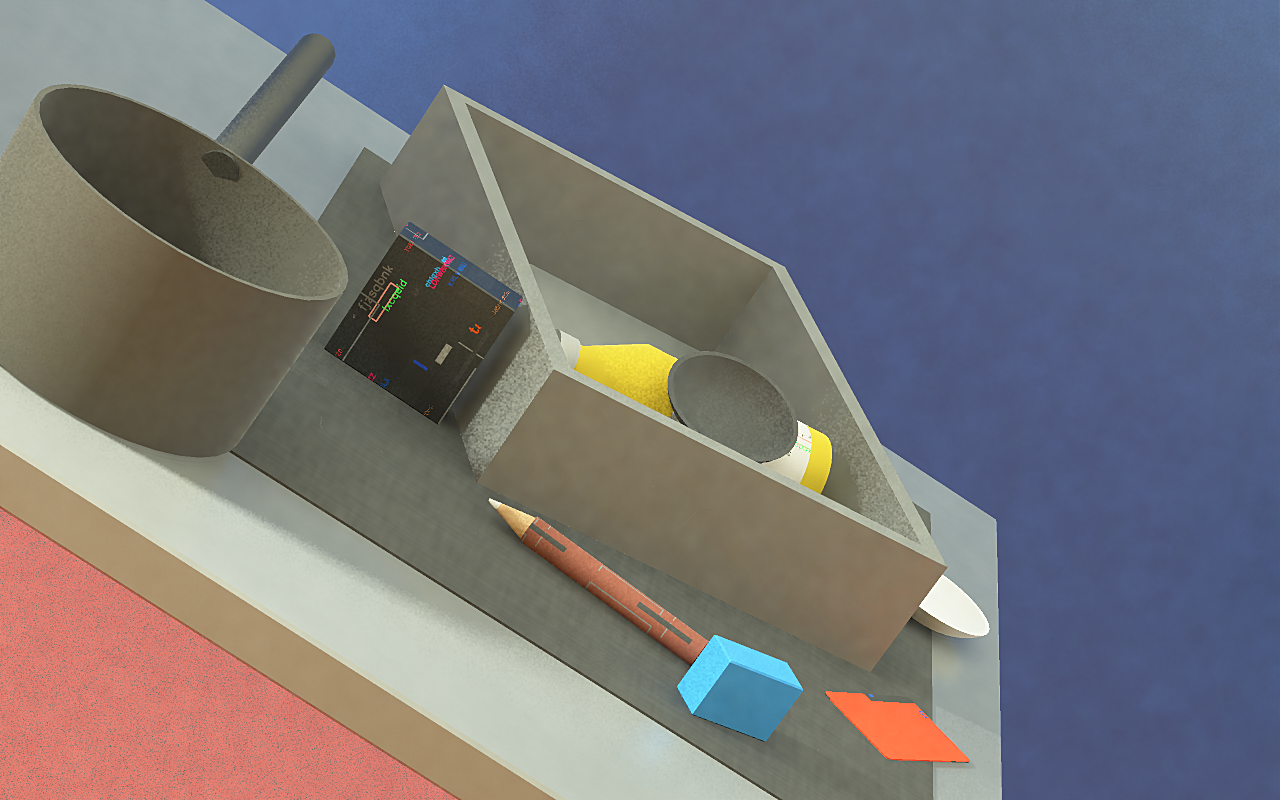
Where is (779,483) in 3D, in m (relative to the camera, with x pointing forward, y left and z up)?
(1.862, -0.074, -0.044)

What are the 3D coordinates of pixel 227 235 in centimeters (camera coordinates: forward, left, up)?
(173.5, 20.4, 8.1)

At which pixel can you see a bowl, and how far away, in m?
[732, 405], 1.968 m

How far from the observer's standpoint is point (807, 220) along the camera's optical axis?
4.334 m

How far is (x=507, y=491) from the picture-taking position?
1831 millimetres

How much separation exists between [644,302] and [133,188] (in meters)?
0.547

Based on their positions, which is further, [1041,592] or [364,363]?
[1041,592]

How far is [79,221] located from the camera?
1.576m

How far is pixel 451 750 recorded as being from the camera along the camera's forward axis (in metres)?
1.562

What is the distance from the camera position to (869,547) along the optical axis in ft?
6.208

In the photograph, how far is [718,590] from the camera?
1886 millimetres

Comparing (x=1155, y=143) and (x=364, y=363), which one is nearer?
(x=364, y=363)

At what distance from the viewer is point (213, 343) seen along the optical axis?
5.243 ft

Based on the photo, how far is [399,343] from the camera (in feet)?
6.074

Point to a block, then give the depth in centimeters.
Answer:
[739, 688], 173.0 centimeters

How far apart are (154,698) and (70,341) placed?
2.013 metres

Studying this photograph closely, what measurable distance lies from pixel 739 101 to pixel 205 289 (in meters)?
2.765

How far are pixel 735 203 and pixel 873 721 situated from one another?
2.510 meters

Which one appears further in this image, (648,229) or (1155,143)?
(1155,143)
